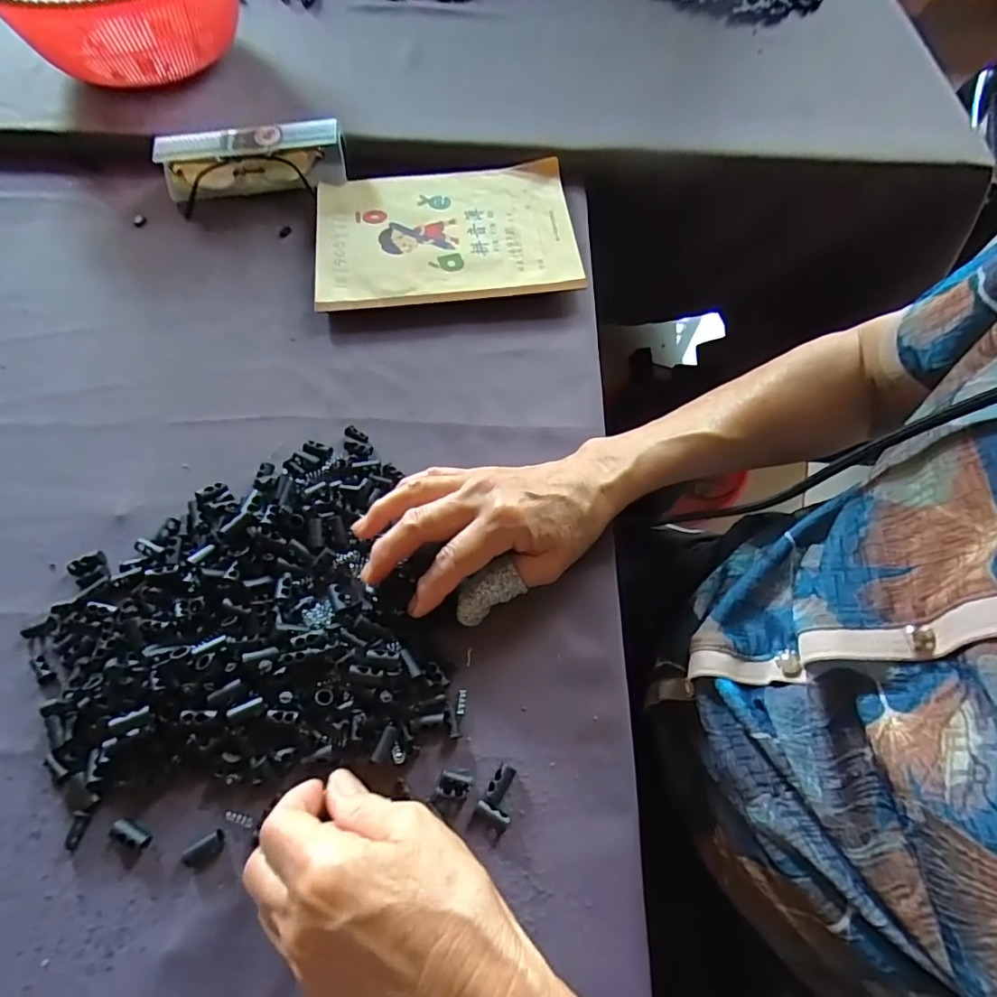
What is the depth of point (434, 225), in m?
0.419
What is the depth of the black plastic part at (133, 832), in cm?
25.8
